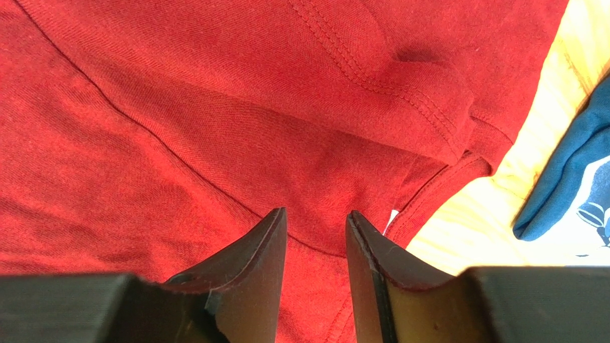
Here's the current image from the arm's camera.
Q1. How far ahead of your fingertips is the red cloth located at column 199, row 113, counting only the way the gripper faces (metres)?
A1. 0.032 metres

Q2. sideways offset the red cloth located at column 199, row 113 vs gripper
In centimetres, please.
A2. left: 5.2 centimetres

